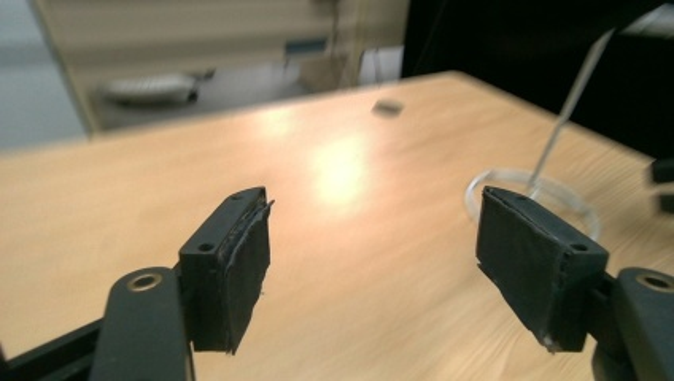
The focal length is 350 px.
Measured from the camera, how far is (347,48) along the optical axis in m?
1.641

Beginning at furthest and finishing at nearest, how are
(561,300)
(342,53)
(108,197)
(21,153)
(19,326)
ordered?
1. (342,53)
2. (21,153)
3. (108,197)
4. (19,326)
5. (561,300)

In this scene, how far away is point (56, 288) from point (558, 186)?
0.523 metres

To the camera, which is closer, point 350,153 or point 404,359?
point 404,359

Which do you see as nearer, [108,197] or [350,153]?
[108,197]

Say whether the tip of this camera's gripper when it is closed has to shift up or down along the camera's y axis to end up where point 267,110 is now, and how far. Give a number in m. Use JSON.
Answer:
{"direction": "up", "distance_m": 0.128}

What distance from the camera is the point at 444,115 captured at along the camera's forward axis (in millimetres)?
572

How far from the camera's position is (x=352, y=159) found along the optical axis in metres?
0.444

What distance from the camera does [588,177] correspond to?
0.452m

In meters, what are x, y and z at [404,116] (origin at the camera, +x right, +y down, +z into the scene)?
(0.109, -0.120, 0.558)

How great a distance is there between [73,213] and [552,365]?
1.420 feet

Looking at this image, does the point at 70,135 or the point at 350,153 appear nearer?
the point at 350,153

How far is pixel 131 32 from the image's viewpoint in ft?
3.818

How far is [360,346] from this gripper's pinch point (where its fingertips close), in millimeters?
176

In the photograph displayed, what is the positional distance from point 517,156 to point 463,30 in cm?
102.2

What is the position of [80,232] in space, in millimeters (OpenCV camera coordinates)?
(-236, 38, 314)

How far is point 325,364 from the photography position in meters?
0.237

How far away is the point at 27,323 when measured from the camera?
0.799ft

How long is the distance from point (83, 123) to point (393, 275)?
4.137 ft

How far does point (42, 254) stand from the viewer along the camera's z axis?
29.1 centimetres

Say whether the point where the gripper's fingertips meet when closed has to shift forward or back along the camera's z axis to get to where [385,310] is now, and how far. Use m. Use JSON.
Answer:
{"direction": "forward", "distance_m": 0.162}

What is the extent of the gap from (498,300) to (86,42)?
1385 millimetres

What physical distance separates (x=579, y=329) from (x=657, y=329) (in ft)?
0.071

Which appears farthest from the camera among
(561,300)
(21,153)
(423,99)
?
(423,99)

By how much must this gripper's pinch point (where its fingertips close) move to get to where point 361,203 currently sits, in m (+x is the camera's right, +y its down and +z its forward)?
(0.017, 0.012, 0.265)

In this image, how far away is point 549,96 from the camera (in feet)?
3.635

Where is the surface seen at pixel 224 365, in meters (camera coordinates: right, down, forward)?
(-0.076, 0.118, 0.231)
